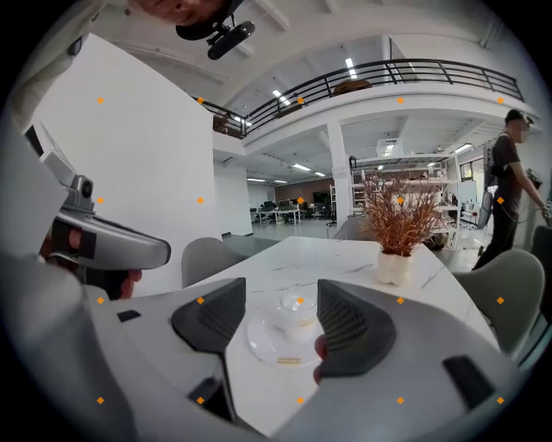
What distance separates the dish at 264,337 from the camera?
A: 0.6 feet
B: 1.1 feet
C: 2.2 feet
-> A: 0.6 feet
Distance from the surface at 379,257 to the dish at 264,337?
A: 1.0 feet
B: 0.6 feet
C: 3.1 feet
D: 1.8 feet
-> A: 1.0 feet
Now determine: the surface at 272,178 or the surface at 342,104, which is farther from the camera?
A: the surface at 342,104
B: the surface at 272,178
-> B: the surface at 272,178
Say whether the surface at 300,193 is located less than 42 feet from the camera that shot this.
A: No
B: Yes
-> B: Yes
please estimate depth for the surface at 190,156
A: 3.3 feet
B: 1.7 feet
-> A: 3.3 feet
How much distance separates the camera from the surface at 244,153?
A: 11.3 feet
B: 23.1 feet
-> A: 11.3 feet
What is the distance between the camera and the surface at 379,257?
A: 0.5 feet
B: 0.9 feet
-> B: 0.9 feet
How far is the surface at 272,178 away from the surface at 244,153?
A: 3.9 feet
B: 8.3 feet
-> B: 8.3 feet
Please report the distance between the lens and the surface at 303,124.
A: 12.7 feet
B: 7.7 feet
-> B: 7.7 feet
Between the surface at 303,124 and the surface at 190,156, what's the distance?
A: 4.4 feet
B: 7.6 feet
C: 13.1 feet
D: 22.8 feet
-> B: 7.6 feet
